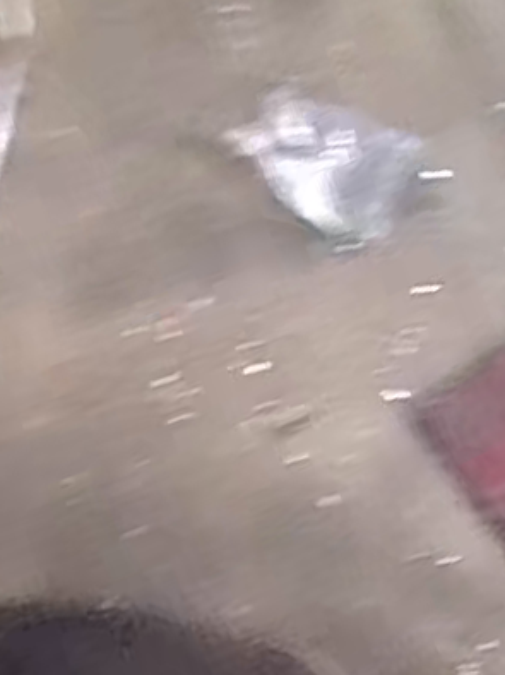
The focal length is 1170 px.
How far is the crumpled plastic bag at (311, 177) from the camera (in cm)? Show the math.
Edges: (222, 133), (397, 217)
Physical size ≈ 15.2 cm
Size in the image = √((397 - 222)² + (217 - 133)²) = 194 px
Depth = focal length × physical size / size in the image = 1170 × 15.2 / 194 = 91.7 cm
